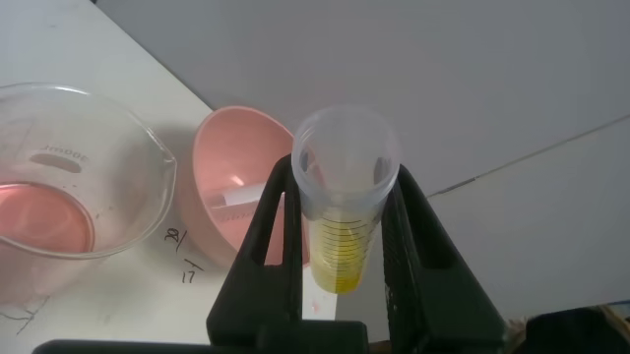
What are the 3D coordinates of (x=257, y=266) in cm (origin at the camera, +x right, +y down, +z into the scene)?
(-1.4, 2.1, 7.9)

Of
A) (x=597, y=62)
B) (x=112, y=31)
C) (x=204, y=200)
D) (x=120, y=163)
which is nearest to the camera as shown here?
(x=120, y=163)

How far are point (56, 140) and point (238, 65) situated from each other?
188 mm

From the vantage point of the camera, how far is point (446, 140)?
34.4 centimetres

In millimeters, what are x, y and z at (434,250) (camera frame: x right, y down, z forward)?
(32, 18, 84)

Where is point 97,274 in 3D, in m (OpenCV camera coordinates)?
(-0.143, 0.063, 0.211)

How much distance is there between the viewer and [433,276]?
7.6 cm

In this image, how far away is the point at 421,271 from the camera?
0.252 feet

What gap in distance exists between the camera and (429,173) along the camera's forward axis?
37.8 cm

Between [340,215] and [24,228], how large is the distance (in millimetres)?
200

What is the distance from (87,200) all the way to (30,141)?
2.35 inches

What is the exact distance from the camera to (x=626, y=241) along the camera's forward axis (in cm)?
40.4

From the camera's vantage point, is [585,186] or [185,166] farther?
[585,186]

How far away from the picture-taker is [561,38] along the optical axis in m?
0.261

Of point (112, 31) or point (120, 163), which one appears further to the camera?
point (112, 31)

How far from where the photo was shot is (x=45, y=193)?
202 millimetres

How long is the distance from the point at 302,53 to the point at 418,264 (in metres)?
0.265

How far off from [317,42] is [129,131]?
0.621ft

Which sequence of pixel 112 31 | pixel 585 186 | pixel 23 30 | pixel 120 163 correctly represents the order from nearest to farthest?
pixel 120 163 → pixel 23 30 → pixel 112 31 → pixel 585 186

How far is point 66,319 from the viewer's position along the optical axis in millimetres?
189

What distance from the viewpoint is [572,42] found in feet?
0.857

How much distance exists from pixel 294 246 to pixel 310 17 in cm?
24.9

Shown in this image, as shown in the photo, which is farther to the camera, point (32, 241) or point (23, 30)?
point (23, 30)
